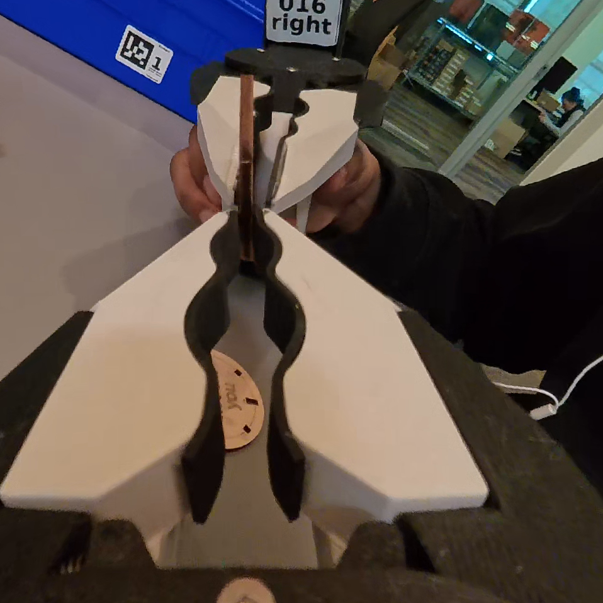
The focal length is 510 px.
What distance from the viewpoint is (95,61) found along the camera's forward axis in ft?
1.271

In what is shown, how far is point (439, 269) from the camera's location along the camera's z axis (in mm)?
394

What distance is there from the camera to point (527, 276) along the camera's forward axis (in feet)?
1.289

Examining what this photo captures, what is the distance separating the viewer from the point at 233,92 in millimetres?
210

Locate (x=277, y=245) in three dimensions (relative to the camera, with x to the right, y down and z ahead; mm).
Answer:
(-6, -14, 117)

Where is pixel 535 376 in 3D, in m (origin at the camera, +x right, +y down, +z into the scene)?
(0.180, 0.054, 0.423)

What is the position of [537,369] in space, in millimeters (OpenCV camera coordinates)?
(178, 48, 415)

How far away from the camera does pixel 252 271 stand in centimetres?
31.2

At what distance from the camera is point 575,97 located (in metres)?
4.451

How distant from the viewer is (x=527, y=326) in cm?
40.3

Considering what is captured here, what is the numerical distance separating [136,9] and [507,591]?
42.0cm

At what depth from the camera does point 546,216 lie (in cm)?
39.3

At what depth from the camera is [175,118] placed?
41.4 cm
